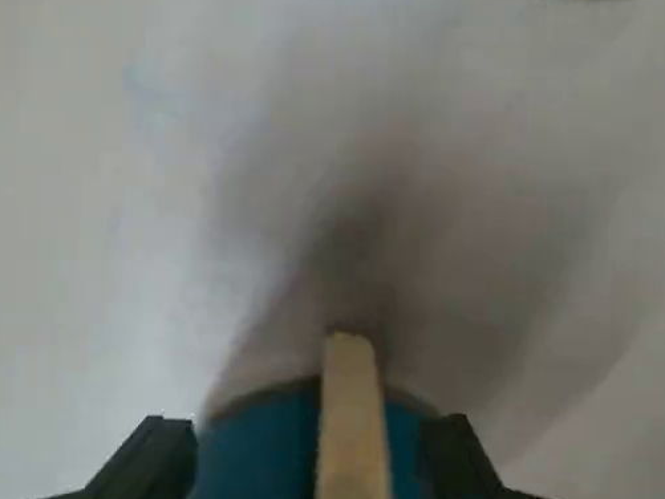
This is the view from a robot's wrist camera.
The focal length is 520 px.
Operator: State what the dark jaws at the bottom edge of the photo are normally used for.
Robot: They are normally used for gripping and holding objects.
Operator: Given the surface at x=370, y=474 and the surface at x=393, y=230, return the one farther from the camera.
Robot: surface at x=393, y=230
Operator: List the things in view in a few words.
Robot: Tan strip, blue rounded object, dark gripper jaws, pale surface
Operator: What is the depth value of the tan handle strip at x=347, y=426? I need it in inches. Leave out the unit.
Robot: 10.4
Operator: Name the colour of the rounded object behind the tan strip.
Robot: The rounded object is blue.
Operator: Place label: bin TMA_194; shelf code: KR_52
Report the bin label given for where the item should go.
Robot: The item should go to bin TMA_194.
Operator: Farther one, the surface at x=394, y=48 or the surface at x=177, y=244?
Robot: surface at x=177, y=244
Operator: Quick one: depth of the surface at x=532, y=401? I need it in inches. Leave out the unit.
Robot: 14.7
